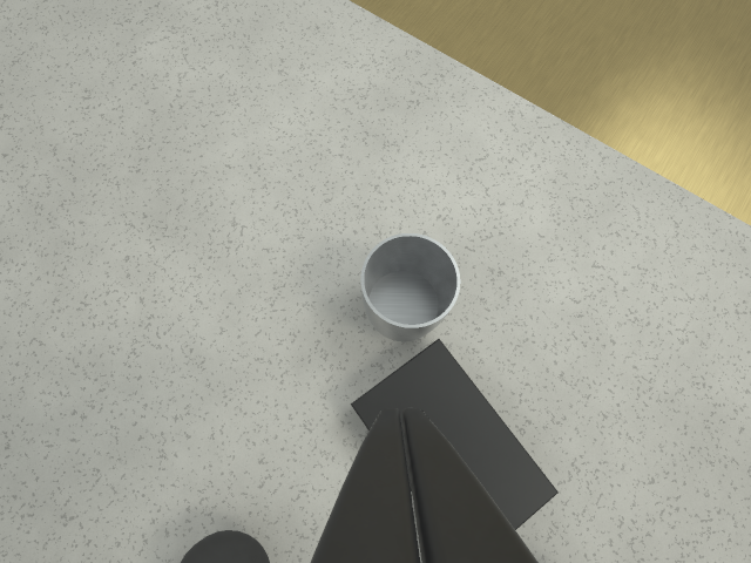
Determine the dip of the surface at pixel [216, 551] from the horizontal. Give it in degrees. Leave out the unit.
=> 50
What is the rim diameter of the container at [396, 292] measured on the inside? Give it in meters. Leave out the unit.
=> 0.04
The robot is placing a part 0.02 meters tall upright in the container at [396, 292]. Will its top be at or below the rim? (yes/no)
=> yes
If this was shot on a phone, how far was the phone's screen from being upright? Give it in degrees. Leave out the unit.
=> 73
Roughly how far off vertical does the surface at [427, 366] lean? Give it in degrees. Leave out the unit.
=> 90
